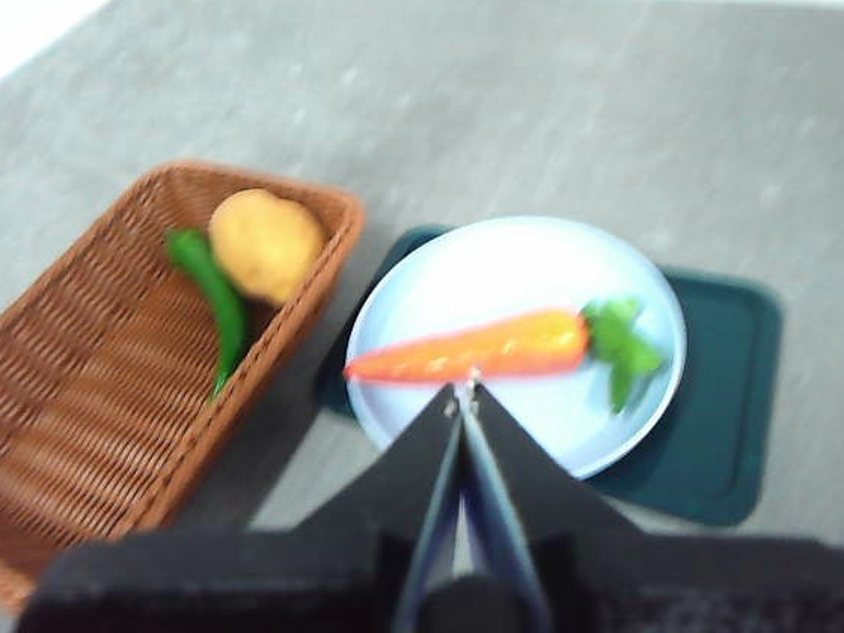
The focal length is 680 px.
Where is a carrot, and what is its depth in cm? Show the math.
Position in the image: (538, 342)
Edge pixels: (361, 356), (588, 338)
Apparent size = sqrt((588 - 361)**2 + (356 - 338)**2) = 228 px
True size ~ 13.1 cm
Depth = focal length * true size / apparent size = 680 * 13.1 / 228 = 39.1 cm
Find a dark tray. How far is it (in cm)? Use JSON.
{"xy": [697, 466], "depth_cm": 36.4}
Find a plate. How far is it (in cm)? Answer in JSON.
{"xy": [492, 270], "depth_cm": 46.7}
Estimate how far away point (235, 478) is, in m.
0.405
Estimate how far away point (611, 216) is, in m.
0.505
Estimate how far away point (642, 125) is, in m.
0.569
